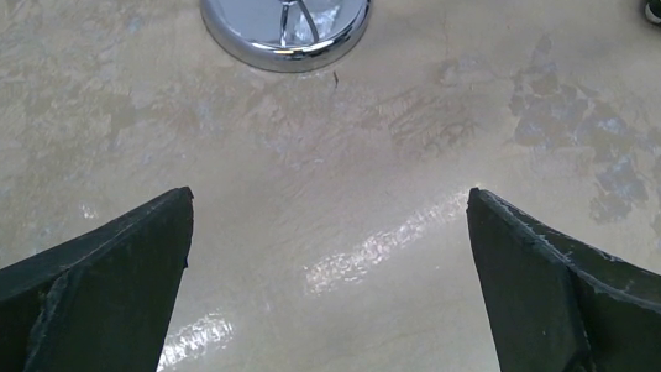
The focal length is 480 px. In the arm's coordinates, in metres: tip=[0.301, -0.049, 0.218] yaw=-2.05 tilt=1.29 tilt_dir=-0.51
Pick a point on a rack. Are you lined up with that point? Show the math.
Rack: pixel (283, 6)
Spot straight below the gripper: (312, 285)
Offset right in the picture ≈ -0.031 m
Offset up in the picture ≈ 0.214 m
Picture right, in the arm's axes = (cos(yaw), sin(yaw)) = (cos(-2.05), sin(-2.05)) = (-0.461, -0.887)
Picture up, in the arm's axes = (-sin(yaw), cos(yaw)) = (0.887, -0.461)
Move = offset right × picture right + offset up × picture up = -0.031 × (-0.461, -0.887) + 0.214 × (0.887, -0.461) = (0.204, -0.071) m
New position = tip + move = (0.301, -0.049) + (0.204, -0.071) = (0.505, -0.120) m
Distance to move = √(0.204² + (-0.071)²) = 0.216 m
Lined up (within 0.02 m)? 0.216 ≥ 0.02, so no
